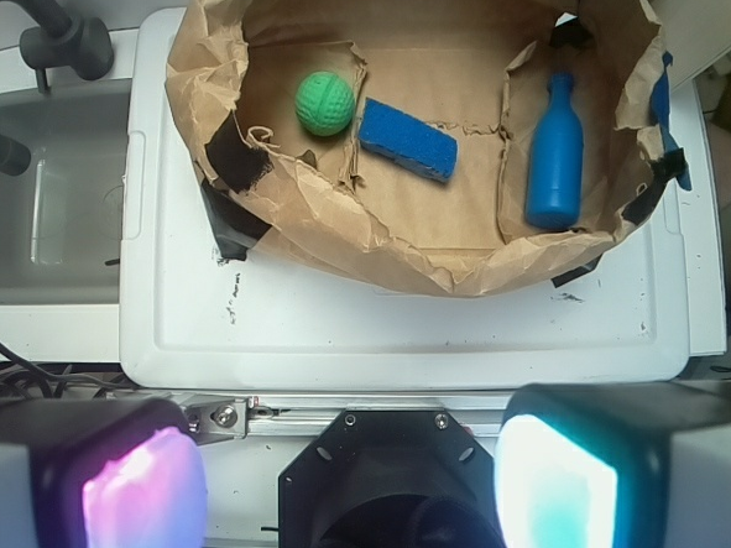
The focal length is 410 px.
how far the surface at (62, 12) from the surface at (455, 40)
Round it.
roughly 29 cm
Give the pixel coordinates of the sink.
(34, 212)
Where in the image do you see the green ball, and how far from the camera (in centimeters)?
(325, 103), 26 cm
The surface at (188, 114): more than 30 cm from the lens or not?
no
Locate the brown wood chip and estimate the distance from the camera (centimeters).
brown wood chip not found
